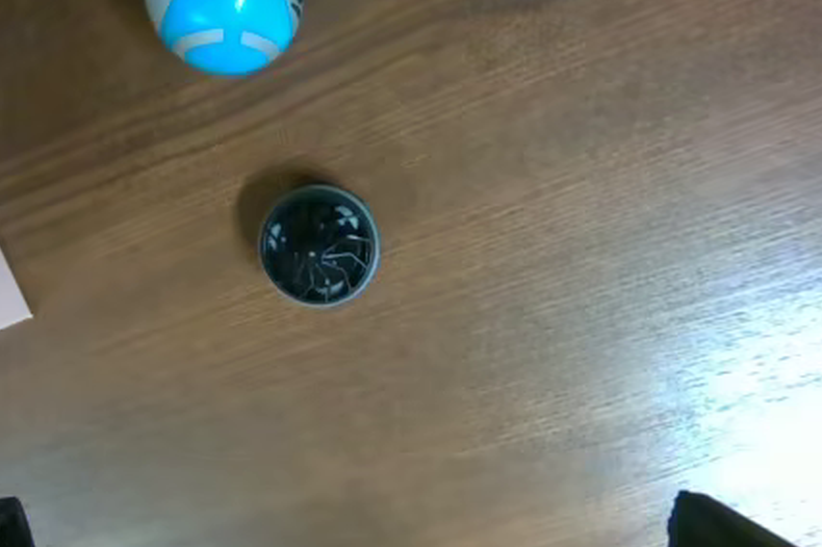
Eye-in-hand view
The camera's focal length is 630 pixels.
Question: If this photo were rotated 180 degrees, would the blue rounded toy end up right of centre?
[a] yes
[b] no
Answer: a

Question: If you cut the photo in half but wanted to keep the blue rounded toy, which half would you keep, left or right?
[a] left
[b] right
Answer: a

